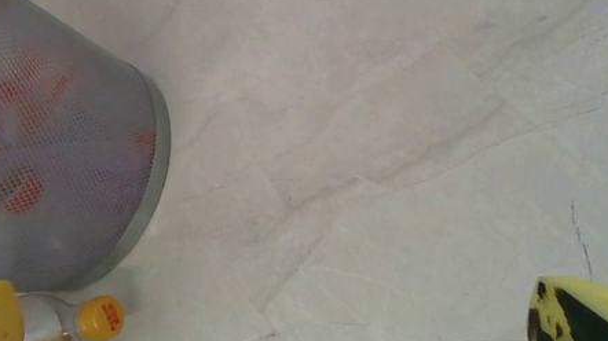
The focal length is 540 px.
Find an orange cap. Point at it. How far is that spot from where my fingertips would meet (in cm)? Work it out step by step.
Where the fingertips would meet: pixel (273, 307), depth ≈ 9.3 cm
Orange cap: pixel (101, 315), depth ≈ 36.9 cm
Ahead = object depth − fingertip depth = 36.9 − 9.3 = 27.6 cm
Right of the fingertips ≈ -11.4 cm
Down from the fingertips ≈ 11.0 cm
Distance = √(ahead² + right² + down²) = √(27.6² + (-11.4)² + 11.0²) = 31.8 cm
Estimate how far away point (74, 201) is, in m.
0.376
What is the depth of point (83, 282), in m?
0.436
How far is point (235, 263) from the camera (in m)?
0.375
